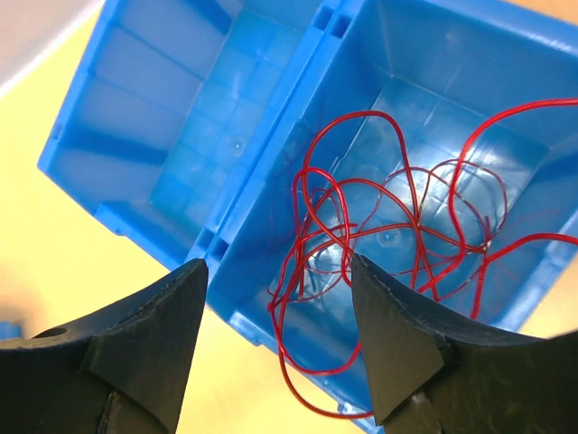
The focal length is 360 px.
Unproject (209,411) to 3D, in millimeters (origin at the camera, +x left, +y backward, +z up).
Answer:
(77, -332, -180)

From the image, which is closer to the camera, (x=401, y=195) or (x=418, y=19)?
(x=418, y=19)

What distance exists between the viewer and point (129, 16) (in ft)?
0.785

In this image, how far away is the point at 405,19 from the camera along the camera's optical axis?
0.189 metres

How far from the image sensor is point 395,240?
27.5 centimetres

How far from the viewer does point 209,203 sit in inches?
12.93

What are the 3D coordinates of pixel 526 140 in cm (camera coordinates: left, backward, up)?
(-16.5, -24.7, 5.5)

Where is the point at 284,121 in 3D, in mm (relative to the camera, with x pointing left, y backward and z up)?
(4, -192, 52)

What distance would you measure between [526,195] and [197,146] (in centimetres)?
26.8

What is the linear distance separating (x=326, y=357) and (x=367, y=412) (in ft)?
0.150

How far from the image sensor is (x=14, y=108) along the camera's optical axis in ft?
1.364

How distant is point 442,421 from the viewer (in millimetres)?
67

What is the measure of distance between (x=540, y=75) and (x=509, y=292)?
0.353 ft

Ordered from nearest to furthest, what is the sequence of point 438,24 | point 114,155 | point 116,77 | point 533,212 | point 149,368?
point 149,368, point 438,24, point 533,212, point 116,77, point 114,155

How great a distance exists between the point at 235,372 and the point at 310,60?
0.878 ft

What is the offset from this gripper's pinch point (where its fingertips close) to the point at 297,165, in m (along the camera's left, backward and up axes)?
(-0.009, -0.072, 0.053)

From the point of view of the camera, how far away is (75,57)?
38.6cm

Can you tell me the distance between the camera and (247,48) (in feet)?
1.036

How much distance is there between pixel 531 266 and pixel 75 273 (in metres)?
0.411

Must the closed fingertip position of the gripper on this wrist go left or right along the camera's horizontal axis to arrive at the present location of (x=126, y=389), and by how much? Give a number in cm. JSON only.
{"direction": "left", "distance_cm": 3.0}

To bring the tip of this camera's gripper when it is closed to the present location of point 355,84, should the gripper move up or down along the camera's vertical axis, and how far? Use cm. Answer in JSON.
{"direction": "up", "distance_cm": 10.5}

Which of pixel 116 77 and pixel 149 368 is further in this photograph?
pixel 116 77

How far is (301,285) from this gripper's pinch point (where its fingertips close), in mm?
147

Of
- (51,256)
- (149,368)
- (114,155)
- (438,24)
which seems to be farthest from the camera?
(51,256)

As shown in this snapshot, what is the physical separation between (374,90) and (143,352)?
0.240m

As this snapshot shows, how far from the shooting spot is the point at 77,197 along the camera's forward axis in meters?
0.281

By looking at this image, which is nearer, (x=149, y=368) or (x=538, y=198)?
(x=149, y=368)
